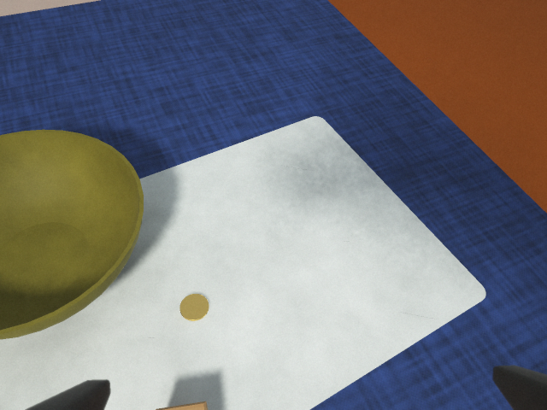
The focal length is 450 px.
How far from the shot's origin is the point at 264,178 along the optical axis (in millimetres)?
451

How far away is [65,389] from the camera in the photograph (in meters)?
0.317

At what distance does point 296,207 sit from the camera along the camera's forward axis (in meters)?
0.429

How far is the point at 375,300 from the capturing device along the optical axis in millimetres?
373

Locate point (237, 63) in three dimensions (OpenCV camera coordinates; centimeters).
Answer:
(-4.6, -17.9, 57.0)

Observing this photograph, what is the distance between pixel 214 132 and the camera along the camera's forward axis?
0.488 metres

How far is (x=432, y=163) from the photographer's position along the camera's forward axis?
476 mm

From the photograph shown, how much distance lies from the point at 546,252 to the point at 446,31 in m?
2.152

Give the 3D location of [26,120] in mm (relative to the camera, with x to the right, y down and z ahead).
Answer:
(-266, -90, 485)

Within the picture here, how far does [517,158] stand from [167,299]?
1702 mm

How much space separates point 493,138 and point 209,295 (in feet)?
5.614

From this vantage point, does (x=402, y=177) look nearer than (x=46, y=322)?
No

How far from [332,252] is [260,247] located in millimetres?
64

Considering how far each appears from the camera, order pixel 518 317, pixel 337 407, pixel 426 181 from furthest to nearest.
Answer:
1. pixel 426 181
2. pixel 518 317
3. pixel 337 407

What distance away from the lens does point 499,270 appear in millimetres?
398

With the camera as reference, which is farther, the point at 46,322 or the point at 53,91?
the point at 53,91

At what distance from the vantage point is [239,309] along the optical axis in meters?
0.361
